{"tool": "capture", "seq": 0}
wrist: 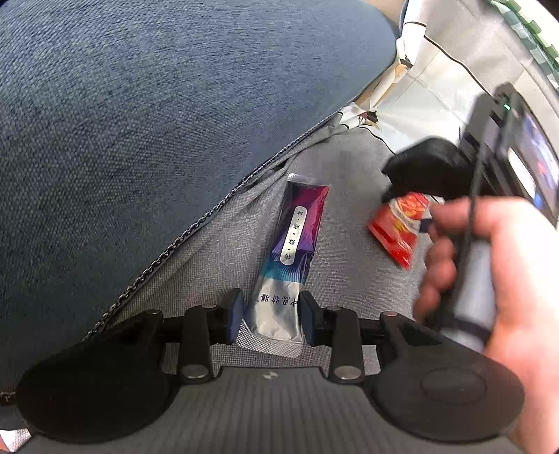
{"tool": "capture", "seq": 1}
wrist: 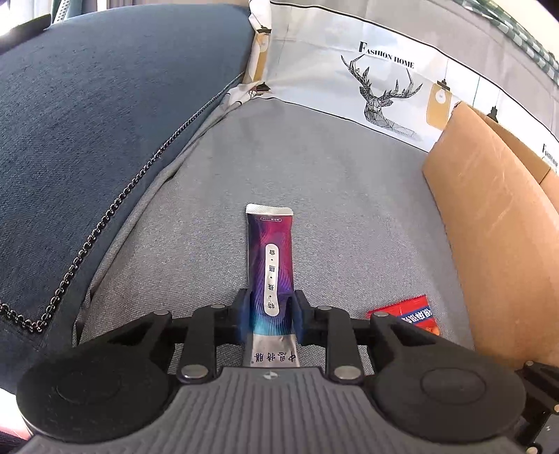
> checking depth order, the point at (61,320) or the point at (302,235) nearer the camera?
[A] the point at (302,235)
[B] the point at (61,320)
B
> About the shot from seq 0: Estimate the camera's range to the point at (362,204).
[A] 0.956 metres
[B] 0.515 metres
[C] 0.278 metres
C
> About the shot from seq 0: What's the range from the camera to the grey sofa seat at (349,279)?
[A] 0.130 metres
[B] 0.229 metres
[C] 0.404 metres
B
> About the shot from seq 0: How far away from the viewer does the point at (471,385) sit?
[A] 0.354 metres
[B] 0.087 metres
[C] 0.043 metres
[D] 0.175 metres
C
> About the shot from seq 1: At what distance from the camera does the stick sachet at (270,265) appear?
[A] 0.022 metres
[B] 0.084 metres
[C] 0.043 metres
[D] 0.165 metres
D
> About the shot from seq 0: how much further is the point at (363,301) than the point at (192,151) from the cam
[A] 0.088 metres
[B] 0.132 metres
B
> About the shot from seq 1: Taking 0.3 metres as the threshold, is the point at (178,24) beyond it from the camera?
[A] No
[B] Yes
A
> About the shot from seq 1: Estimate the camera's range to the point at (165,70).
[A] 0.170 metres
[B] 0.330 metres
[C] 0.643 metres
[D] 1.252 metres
A
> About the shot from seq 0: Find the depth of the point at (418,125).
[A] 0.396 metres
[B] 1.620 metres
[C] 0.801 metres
A
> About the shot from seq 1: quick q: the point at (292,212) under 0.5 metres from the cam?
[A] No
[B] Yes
B
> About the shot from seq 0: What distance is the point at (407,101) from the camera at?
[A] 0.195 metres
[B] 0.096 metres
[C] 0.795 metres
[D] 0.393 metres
D
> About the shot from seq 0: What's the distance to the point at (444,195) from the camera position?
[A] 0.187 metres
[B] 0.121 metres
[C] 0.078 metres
A
